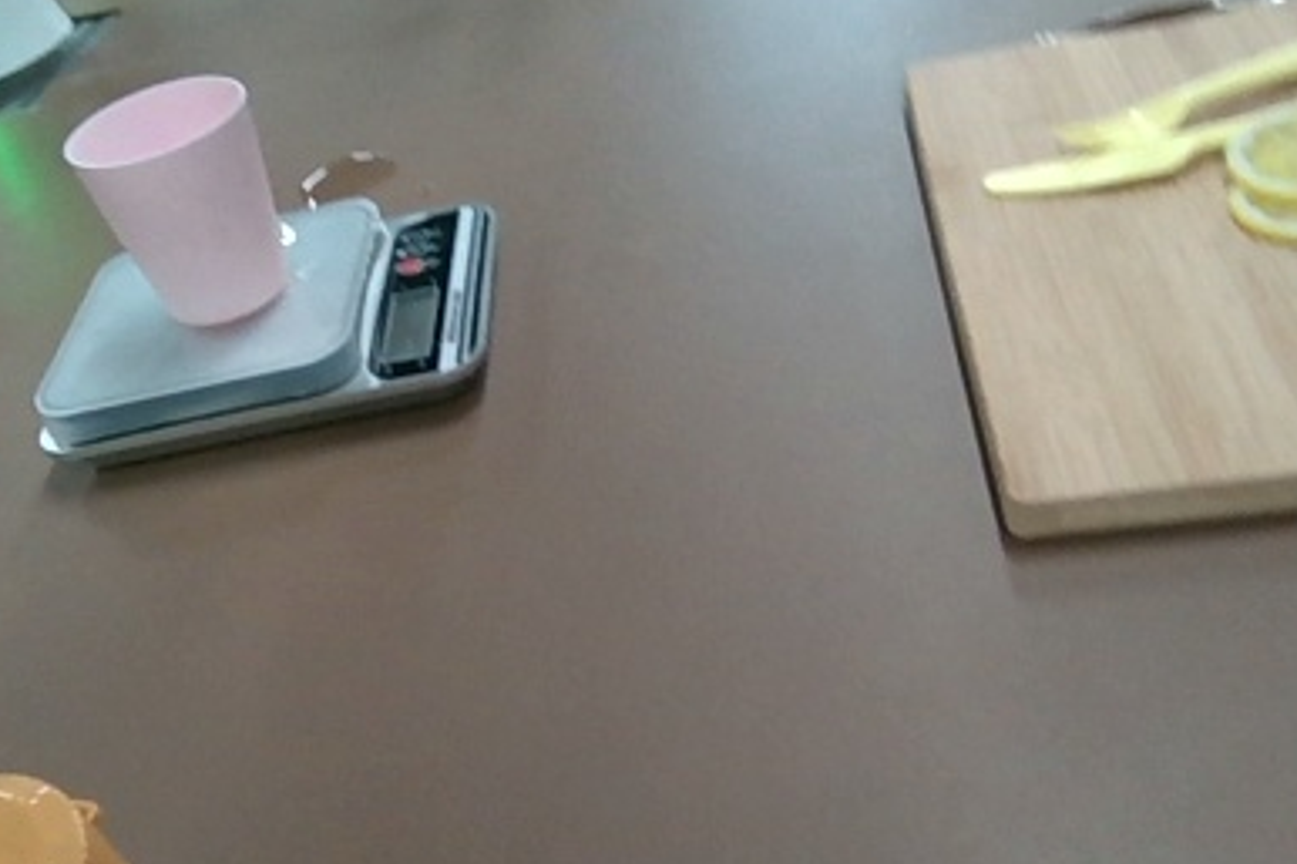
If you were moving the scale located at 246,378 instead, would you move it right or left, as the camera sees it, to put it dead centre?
right
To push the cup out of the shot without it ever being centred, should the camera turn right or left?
right
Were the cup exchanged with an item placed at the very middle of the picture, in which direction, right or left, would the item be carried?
left
